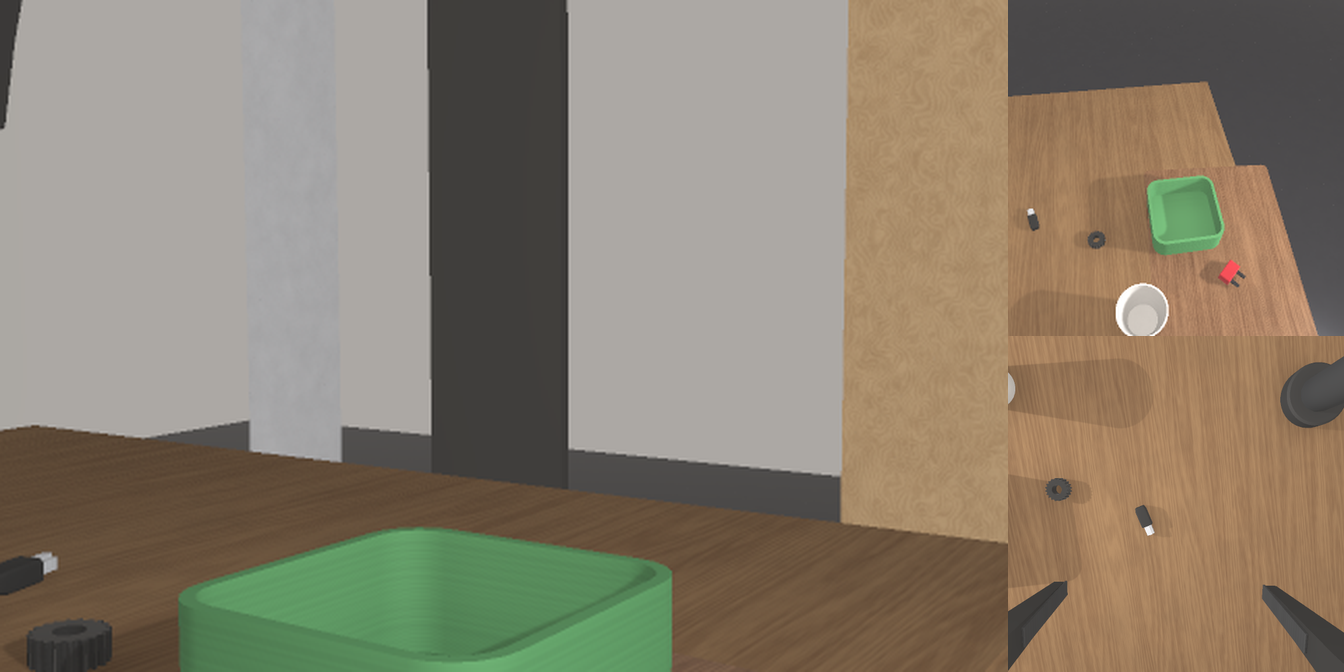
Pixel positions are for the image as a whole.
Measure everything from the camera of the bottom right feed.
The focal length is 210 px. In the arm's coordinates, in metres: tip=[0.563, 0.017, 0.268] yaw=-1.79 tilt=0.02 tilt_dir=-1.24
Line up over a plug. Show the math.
Plug: at (1145, 519)
Spot straight below the gripper: (1163, 509)
Gap right in the picture ≈ -0.029 m
Gap up in the picture ≈ -0.014 m
Picture right, in the arm's axes = (cos(yaw), sin(yaw)) = (cos(-1.79), sin(-1.79)) = (-0.217, -0.976)
Picture up, in the arm's axes = (-sin(yaw), cos(yaw)) = (0.976, -0.217)
Move = gap right × picture right + gap up × picture up = -0.029 × (-0.217, -0.976) + (-0.014) × (0.976, -0.217) = (-0.007, 0.031) m
Target = tip + move = (0.563, 0.017) + (-0.007, 0.031) = (0.556, 0.048) m
Length of the move = √((-0.007)² + 0.031²) = 0.032 m
Lined up before moving (within 0.02 m)? 0.032 ≥ 0.02, so no
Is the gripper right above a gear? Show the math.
Gear: at (1054, 491)
Spot straight below the gripper: (1163, 509)
Gap right in the picture ≈ -0.171 m
Gap up in the picture ≈ 0.027 m
Picture right, in the arm's axes = (cos(yaw), sin(yaw)) = (cos(-1.79), sin(-1.79)) = (-0.217, -0.976)
Picture up, in the arm's axes = (-sin(yaw), cos(yaw)) = (0.976, -0.217)
Move = gap right × picture right + gap up × picture up = -0.171 × (-0.217, -0.976) + 0.027 × (0.976, -0.217) = (0.063, 0.161) m
Target = tip + move = (0.563, 0.017) + (0.063, 0.161) = (0.626, 0.178) m
Length of the move = √(0.063² + 0.161²) = 0.173 m
Lined up (within 0.02 m)? 0.173 ≥ 0.02, so no
